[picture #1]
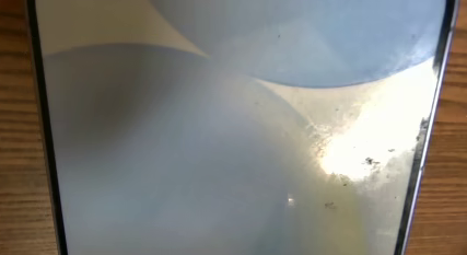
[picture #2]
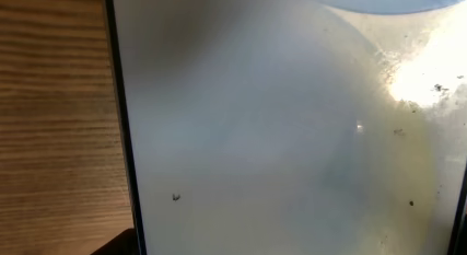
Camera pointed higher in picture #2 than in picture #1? No
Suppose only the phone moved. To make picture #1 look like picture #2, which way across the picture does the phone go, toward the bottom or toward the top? Toward the top
